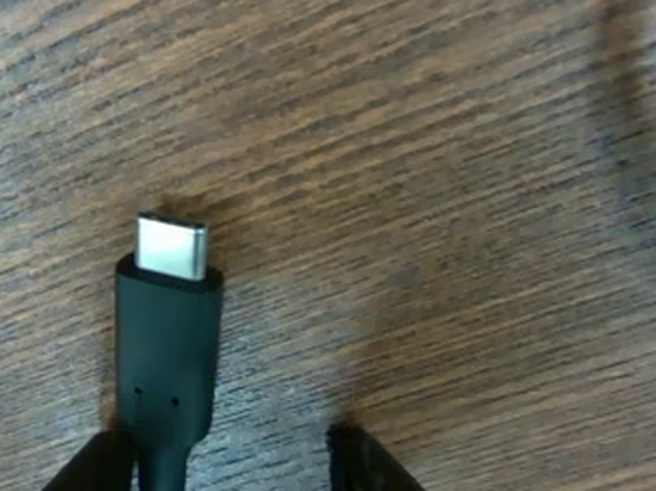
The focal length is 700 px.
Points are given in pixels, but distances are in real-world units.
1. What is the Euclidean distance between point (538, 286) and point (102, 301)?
Approximately 5.2 cm.
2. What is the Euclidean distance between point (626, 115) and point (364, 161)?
Approximately 2.8 cm.
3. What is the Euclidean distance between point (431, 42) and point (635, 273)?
Approximately 3.8 cm.
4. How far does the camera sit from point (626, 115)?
That's 7.8 cm.
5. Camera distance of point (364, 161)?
Approximately 7.8 cm.
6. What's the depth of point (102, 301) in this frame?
Around 8.5 cm.
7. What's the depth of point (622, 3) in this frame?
It's roughly 7.2 cm from the lens.
